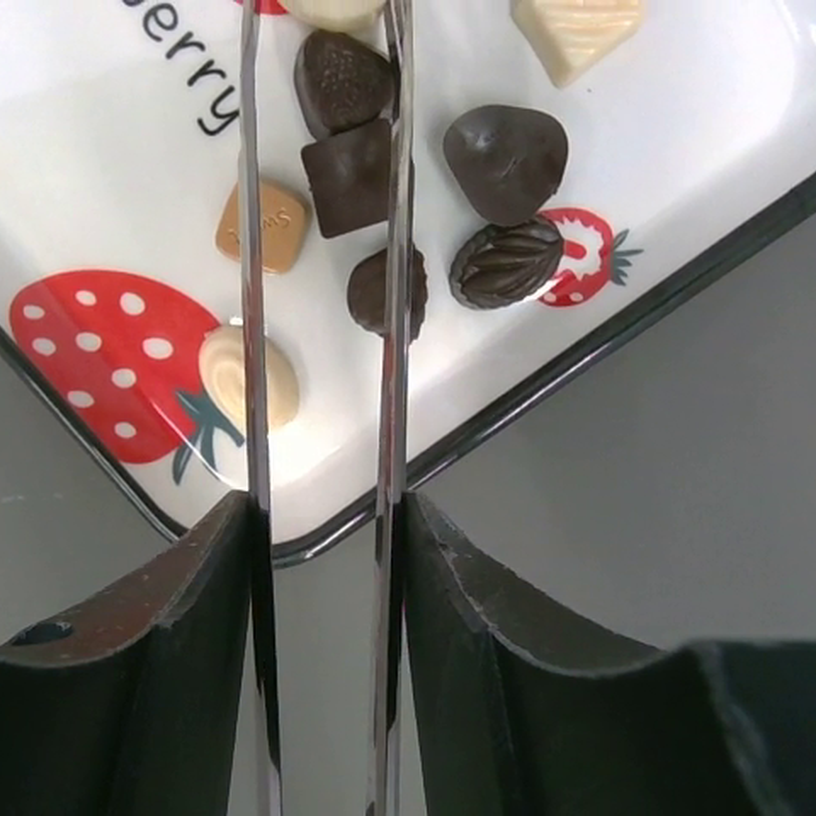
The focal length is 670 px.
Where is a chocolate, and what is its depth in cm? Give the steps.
Position in the image: (505, 153)
Endpoints: (465, 115), (548, 198)
Apparent size = √((548 - 465)² + (198 - 115)²) = 117 px
Real size ≈ 3.3 cm
Distance = focal length × real size / apparent size = 670 × 3.3 / 117 = 18.9 cm
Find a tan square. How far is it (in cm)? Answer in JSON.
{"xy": [283, 211], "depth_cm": 20.3}
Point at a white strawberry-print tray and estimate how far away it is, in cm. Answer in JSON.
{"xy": [48, 143], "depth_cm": 20.7}
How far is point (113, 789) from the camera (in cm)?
6.0
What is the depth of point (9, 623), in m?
0.255
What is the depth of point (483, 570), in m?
0.099
